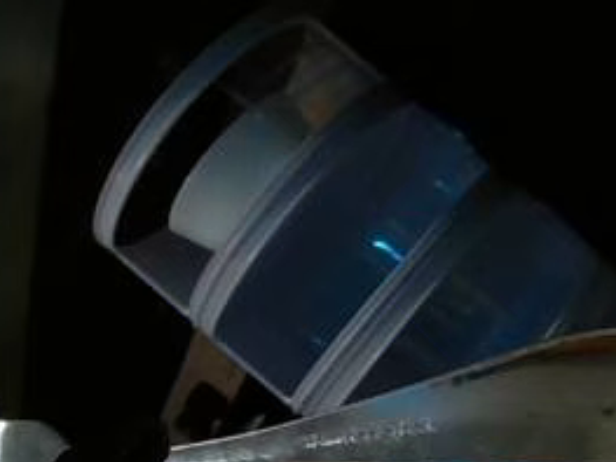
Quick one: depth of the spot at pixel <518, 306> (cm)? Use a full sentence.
The spot at pixel <518, 306> sits 62.3 centimeters from the camera.
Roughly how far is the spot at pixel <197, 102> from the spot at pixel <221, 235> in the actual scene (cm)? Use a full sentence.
The segment joining the spot at pixel <197, 102> and the spot at pixel <221, 235> has a length of 10.8 centimeters.
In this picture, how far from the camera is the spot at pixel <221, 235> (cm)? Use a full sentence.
The scene depth at the spot at pixel <221, 235> is 66.2 centimeters.
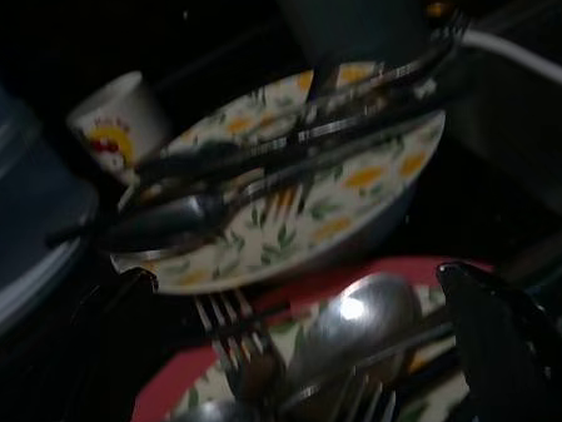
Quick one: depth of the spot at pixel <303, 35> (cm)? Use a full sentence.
The spot at pixel <303, 35> sits 41.2 centimeters from the camera.
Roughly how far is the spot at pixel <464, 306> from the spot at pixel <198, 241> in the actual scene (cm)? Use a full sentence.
The segment joining the spot at pixel <464, 306> and the spot at pixel <198, 241> has a length of 15.3 centimeters.
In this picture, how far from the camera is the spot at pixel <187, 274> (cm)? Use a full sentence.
The scene depth at the spot at pixel <187, 274> is 21.8 centimeters.
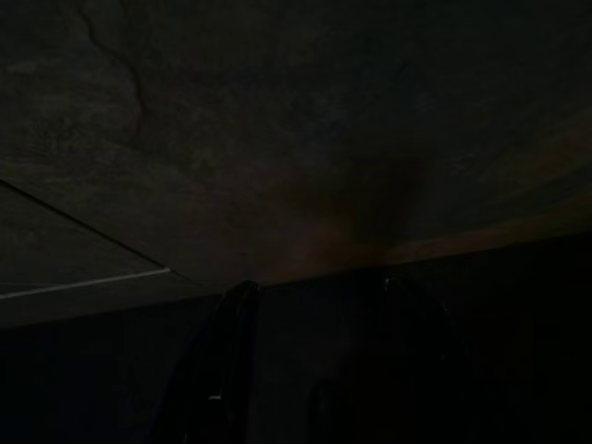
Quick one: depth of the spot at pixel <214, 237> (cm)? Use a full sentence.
The spot at pixel <214, 237> sits 28.1 centimeters from the camera.
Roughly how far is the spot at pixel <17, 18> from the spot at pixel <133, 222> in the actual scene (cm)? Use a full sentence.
The segment joining the spot at pixel <17, 18> and the spot at pixel <133, 222> has a length of 15.0 centimeters.
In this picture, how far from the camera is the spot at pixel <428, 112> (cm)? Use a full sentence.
The scene depth at the spot at pixel <428, 112> is 14.7 centimeters.
